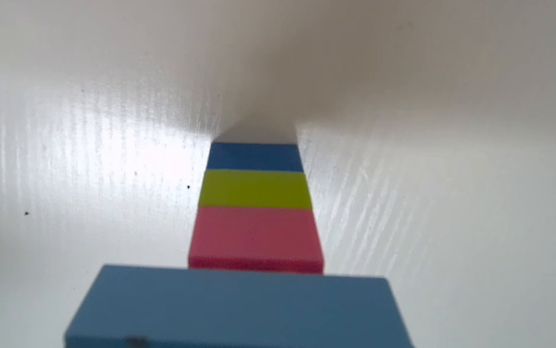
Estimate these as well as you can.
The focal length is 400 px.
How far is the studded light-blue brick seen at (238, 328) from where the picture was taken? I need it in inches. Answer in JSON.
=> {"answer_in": 3.0}
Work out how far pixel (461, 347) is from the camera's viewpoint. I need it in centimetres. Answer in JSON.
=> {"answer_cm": 19.7}
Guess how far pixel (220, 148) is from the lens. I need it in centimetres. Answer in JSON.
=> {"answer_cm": 13.9}
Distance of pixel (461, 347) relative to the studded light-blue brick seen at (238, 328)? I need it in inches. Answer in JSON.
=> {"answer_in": 6.1}
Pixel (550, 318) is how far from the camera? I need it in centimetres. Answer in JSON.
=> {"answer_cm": 19.4}
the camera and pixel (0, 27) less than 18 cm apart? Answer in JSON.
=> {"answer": true}
